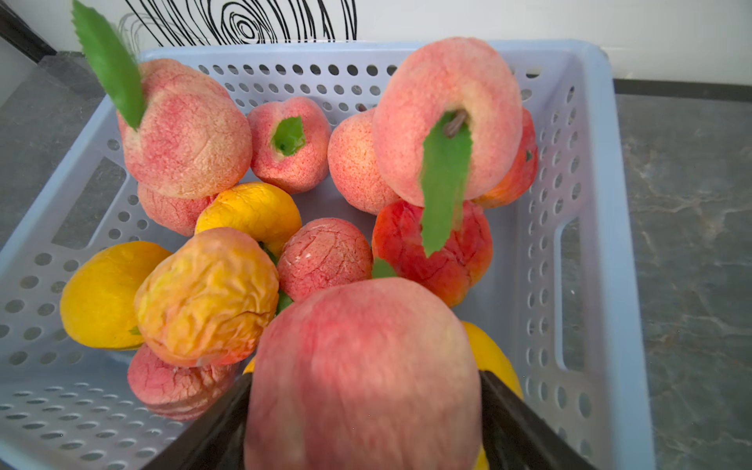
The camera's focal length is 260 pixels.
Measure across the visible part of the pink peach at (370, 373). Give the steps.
Real span ≈ 6.5 cm
Endpoints: (253, 373), (478, 373)
Span in the image = 478 - 253 = 225 px
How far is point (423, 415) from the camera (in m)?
0.064
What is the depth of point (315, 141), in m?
0.189
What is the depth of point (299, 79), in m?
0.205
